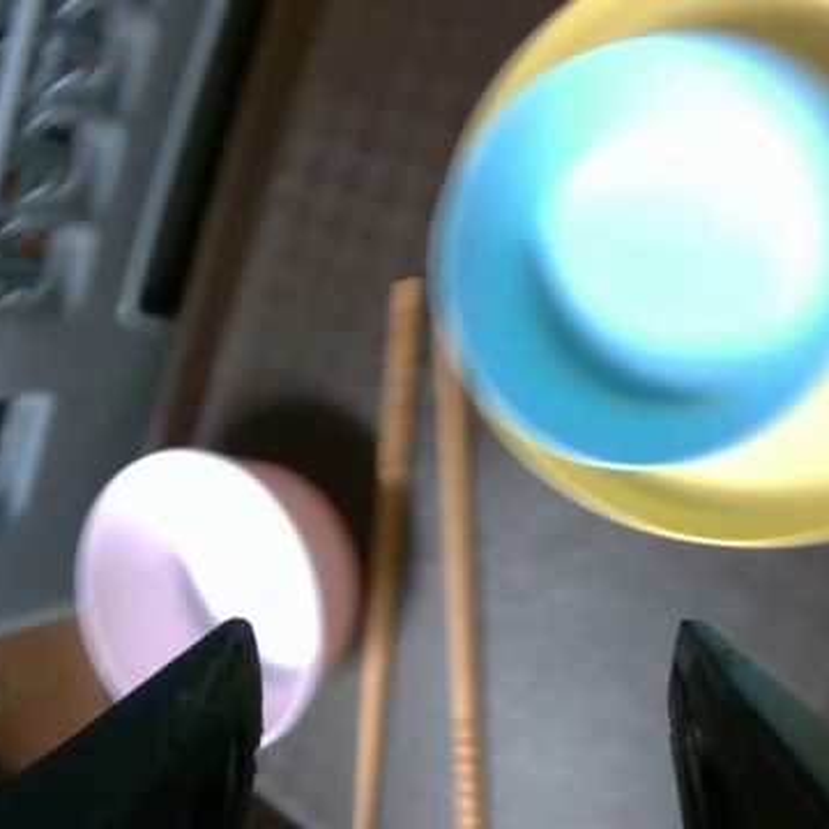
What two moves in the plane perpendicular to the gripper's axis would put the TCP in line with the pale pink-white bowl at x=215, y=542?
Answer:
left 10.9 cm; down 12.0 cm
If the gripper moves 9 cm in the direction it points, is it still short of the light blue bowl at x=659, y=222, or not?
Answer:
yes
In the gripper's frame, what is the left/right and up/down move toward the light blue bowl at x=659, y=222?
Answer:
right 6.7 cm; up 2.5 cm
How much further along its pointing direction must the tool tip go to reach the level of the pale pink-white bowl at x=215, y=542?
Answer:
20.6 cm
